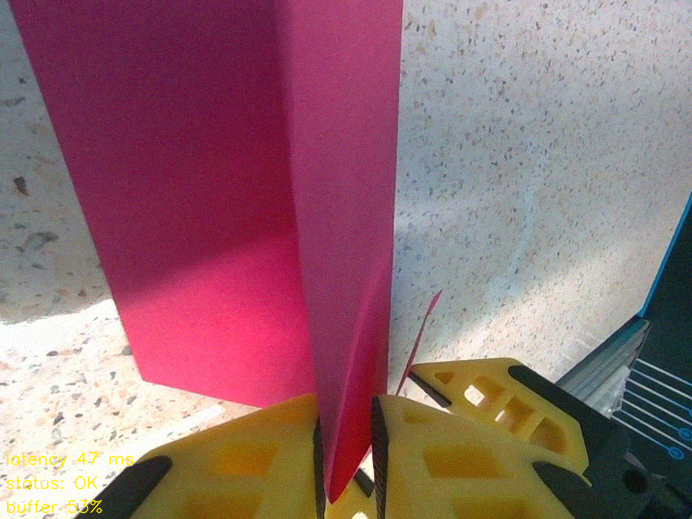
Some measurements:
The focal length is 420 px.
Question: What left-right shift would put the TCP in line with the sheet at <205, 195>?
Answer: The horizontal offset in the image from the tool tip to the sheet at <205, 195> is 3.6 centimeters left.

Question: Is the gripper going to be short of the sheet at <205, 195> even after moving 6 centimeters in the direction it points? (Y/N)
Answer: N

